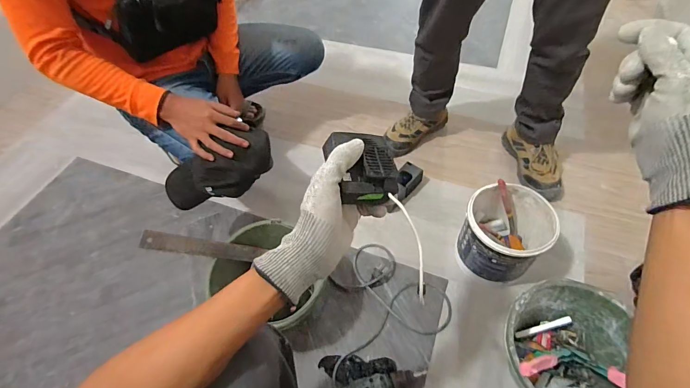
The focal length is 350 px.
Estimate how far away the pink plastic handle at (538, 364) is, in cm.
61.2
